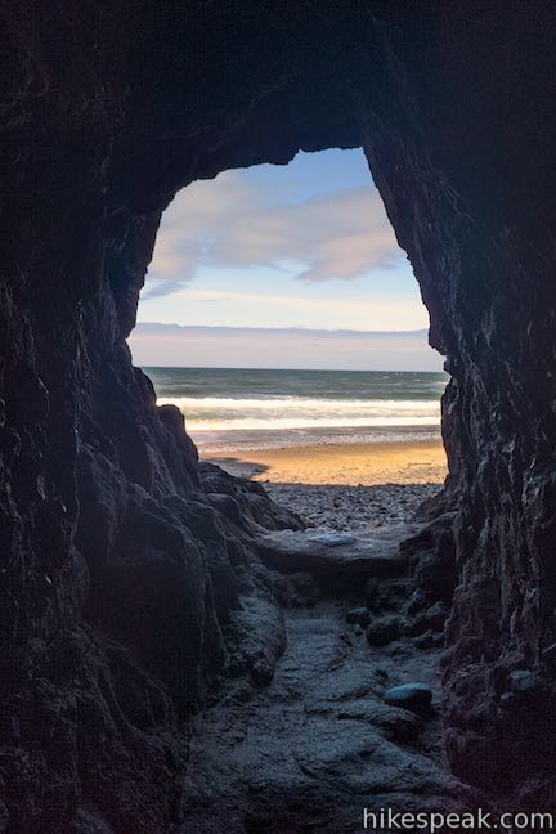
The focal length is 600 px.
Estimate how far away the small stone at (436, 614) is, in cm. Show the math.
Edge pixels: (437, 601), (437, 631)
Real size: about 35.0 cm
Apparent size = 631 - 601 = 30 px
Distance = focal length * real size / apparent size = 600 * 35.0 / 30 = 700.0 cm
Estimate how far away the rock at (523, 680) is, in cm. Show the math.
Edge pixels: (509, 680), (534, 680)
Real size: about 17.1 cm
Apparent size = 534 - 509 = 25 px
Distance = focal length * real size / apparent size = 600 * 17.1 / 25 = 410.4 cm
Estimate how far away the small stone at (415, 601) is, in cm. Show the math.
Edge pixels: (416, 589), (416, 612)
Real size: about 29.2 cm
Apparent size = 612 - 589 = 23 px
Distance = focal length * real size / apparent size = 600 * 29.2 / 23 = 761.7 cm
